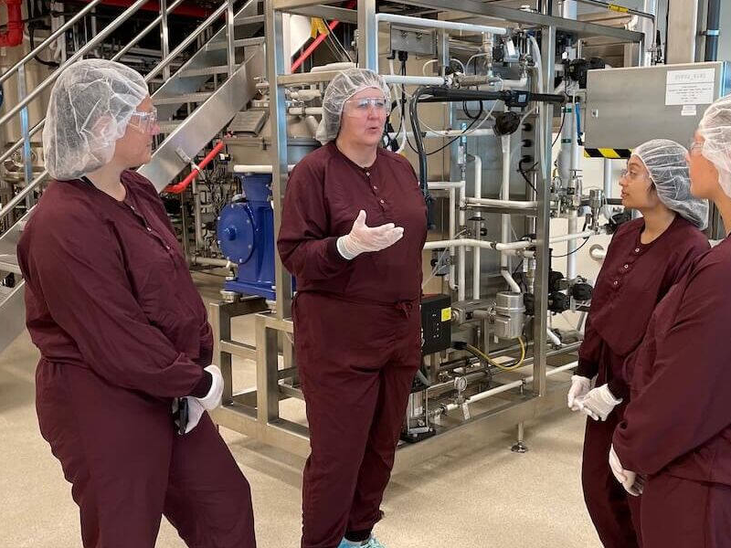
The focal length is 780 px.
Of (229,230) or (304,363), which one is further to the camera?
(229,230)

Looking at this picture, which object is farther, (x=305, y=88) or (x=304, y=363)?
(x=305, y=88)

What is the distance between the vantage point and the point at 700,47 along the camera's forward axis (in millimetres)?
2813

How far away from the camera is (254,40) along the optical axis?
4128 millimetres

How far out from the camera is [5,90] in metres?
6.81

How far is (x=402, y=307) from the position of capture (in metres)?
2.41

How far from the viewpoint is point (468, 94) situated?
9.58ft

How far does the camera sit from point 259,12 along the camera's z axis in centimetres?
527

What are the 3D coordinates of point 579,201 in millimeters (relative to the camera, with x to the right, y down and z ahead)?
(1047, -355, 3776)

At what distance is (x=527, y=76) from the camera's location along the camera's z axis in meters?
3.38

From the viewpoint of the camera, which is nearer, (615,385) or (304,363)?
(615,385)

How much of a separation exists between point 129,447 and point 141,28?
6094 millimetres

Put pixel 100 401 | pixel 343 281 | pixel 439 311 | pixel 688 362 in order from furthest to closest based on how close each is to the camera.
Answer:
pixel 439 311, pixel 343 281, pixel 100 401, pixel 688 362

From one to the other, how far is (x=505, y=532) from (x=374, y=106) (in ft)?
5.05

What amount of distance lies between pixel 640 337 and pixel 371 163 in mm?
972

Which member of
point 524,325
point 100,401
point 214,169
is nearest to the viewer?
point 100,401

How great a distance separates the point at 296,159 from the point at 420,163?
538mm

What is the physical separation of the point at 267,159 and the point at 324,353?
1481mm

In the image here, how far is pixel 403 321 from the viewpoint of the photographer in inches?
94.9

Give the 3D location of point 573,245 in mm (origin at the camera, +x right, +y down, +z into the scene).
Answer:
(1178, -163, 4382)

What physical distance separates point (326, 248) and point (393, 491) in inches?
49.8

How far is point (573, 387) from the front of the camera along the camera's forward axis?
216 centimetres

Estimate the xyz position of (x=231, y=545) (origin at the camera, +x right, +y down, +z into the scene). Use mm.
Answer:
(-326, 666, 1947)
